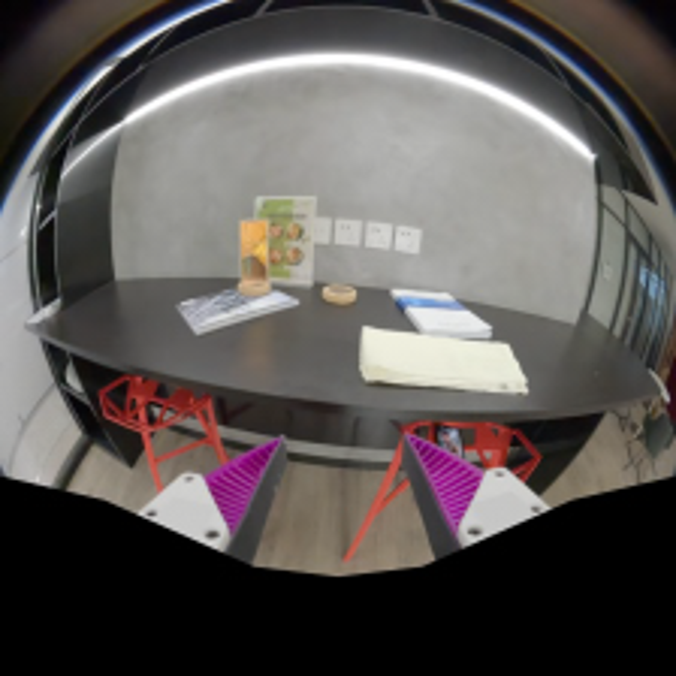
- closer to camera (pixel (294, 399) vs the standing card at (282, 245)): pixel (294, 399)
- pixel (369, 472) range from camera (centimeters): 134.8
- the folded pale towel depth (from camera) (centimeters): 48.6
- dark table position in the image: (303, 339)
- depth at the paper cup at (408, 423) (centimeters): not in view
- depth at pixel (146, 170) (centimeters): 73.7
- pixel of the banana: not visible
